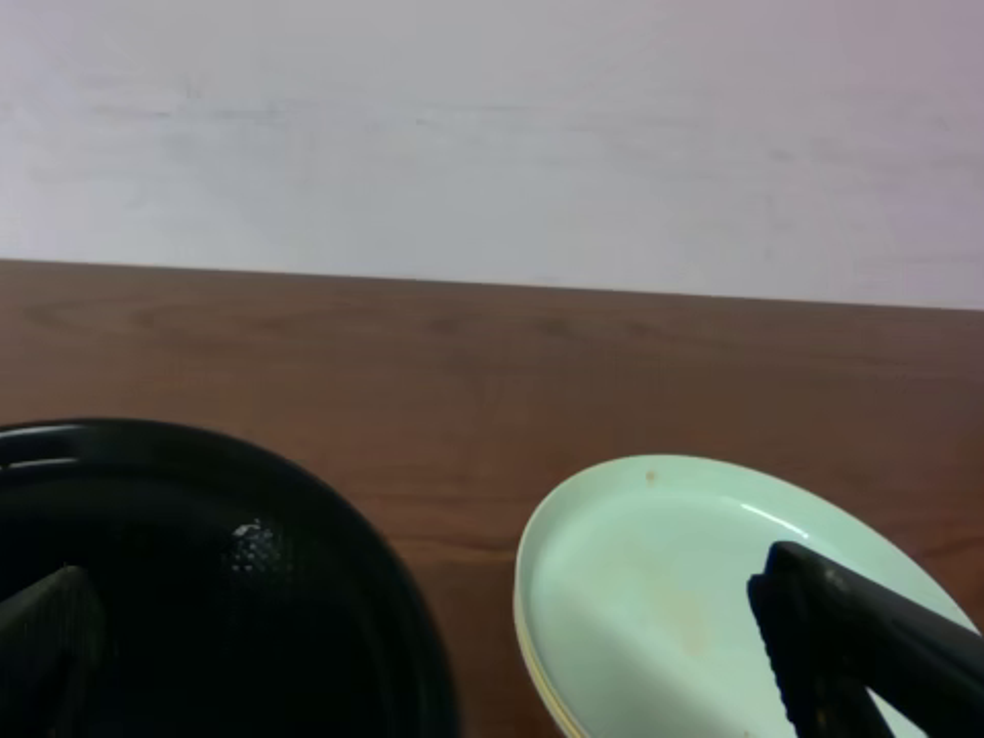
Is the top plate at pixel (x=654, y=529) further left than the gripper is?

no

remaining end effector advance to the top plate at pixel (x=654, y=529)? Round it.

Estimated 8 in.

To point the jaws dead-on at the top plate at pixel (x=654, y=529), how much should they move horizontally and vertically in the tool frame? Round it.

Shift 5 in right and 6 in down.

